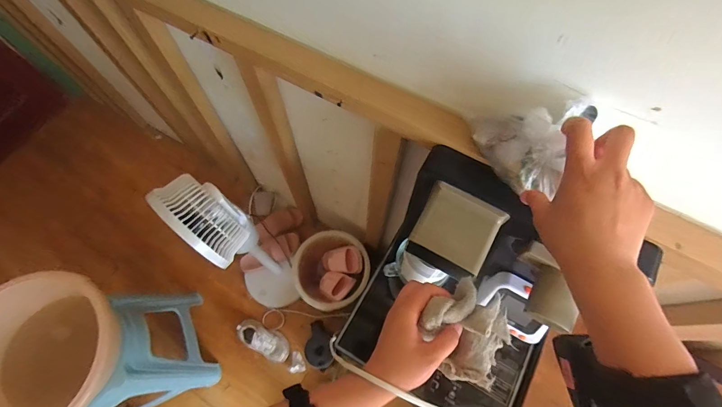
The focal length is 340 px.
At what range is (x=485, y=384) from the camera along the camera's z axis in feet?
1.234

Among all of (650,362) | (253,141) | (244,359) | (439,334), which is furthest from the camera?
(244,359)

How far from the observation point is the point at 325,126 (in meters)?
0.878

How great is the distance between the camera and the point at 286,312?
1.279m

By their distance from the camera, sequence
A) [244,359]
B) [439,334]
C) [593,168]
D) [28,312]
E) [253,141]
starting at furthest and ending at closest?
[244,359] → [253,141] → [28,312] → [439,334] → [593,168]

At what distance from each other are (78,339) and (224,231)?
557 millimetres

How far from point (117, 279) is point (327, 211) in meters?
0.927

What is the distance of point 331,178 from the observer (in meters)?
1.022

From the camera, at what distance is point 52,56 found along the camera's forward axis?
1.528m

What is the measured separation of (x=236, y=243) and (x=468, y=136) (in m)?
0.545

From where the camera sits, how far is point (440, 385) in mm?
624

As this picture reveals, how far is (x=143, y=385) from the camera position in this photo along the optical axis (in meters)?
0.903

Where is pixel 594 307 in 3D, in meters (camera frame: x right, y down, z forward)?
(0.184, 0.082, 0.269)

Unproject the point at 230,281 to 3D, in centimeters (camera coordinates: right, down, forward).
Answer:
(-51.5, 30.7, 134.3)

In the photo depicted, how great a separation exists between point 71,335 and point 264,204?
2.585ft

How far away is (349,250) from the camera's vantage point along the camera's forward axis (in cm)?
116.8

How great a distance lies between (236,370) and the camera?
1.254 metres

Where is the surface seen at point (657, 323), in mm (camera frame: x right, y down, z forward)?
(213, 86, 244)

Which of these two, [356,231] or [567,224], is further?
[356,231]

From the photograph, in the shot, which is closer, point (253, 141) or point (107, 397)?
point (107, 397)

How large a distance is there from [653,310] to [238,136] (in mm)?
1103

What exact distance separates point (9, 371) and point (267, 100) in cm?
88.4
